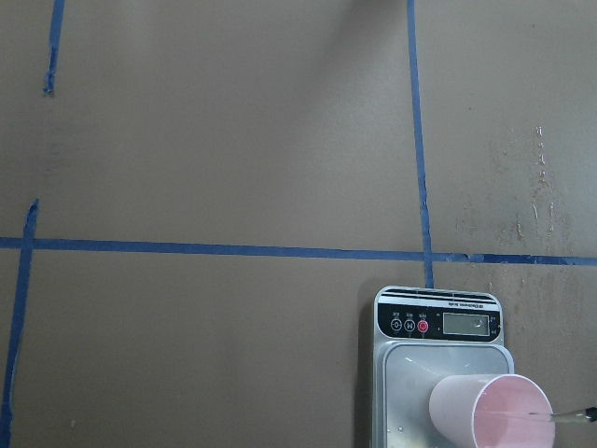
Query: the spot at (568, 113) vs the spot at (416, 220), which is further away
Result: spot at (568, 113)
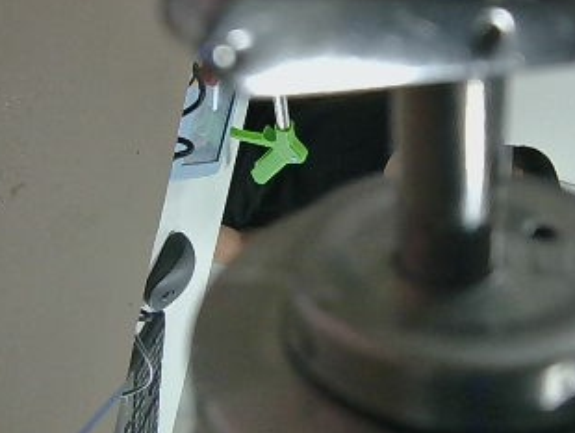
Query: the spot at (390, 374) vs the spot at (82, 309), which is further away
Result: spot at (82, 309)
